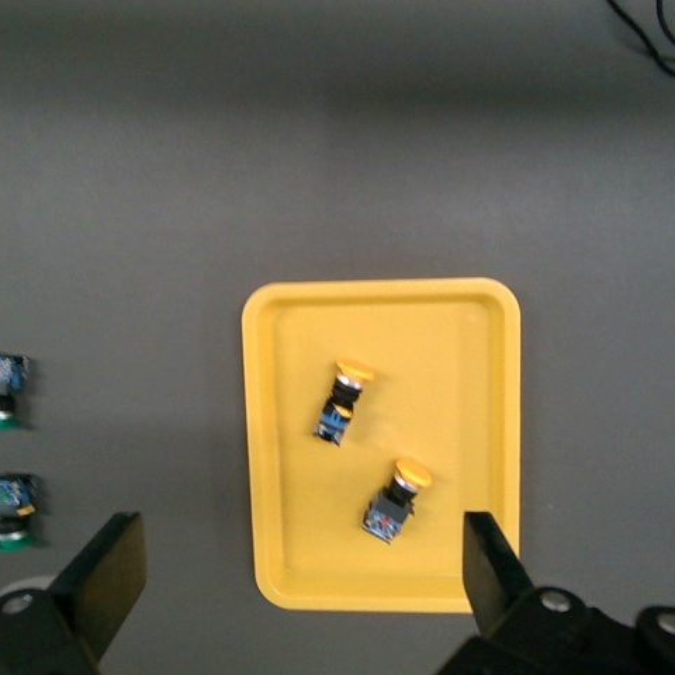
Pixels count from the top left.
In the real world, how wide is the yellow tray? -> 264 millimeters
the depth at the yellow tray? -> 544 millimeters
